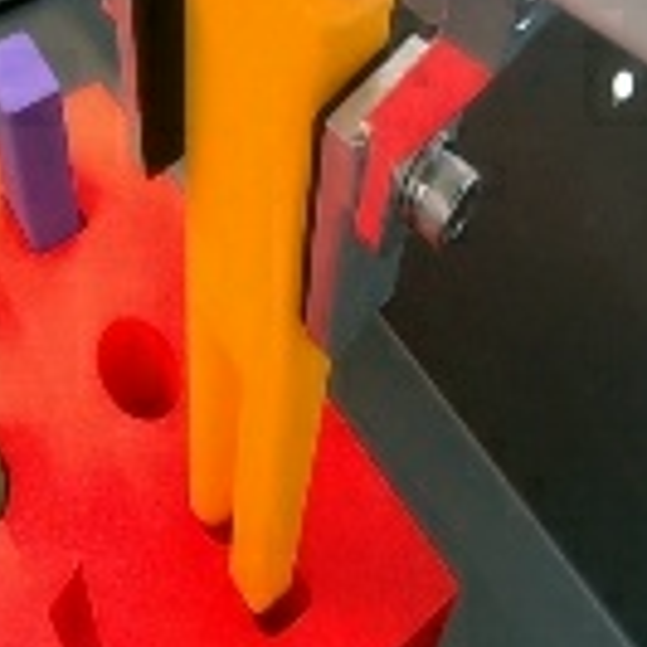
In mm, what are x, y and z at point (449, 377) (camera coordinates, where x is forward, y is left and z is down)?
(324, -51, 17)

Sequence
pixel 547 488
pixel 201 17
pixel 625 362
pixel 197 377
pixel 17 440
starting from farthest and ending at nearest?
pixel 547 488
pixel 625 362
pixel 17 440
pixel 197 377
pixel 201 17

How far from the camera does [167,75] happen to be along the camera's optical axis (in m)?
0.143

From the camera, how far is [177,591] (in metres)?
0.222

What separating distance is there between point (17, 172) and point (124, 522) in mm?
104

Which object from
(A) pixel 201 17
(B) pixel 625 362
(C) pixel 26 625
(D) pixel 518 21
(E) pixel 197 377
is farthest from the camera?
(B) pixel 625 362

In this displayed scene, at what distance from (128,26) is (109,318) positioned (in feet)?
0.491

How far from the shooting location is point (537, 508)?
30.3cm

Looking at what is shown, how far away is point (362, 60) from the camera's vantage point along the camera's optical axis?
117 mm

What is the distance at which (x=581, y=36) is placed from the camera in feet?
0.863

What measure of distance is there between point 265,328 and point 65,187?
0.156 metres

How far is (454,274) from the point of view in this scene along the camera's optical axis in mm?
315

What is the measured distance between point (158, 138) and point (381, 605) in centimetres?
12.9

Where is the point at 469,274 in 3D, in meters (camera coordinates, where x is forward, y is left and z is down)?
(0.310, -0.056, -0.014)

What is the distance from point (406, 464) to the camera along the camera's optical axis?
0.310 meters

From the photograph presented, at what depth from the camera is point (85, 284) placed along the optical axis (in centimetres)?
27.6

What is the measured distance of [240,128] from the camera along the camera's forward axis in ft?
0.429

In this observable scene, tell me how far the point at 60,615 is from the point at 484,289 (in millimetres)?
194

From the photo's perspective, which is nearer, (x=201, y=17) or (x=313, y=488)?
(x=201, y=17)

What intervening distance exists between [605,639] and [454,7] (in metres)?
0.231

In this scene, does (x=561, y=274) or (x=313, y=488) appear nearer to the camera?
(x=313, y=488)

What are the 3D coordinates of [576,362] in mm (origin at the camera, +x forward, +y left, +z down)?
(283, -88, 11)

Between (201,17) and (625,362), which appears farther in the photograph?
(625,362)
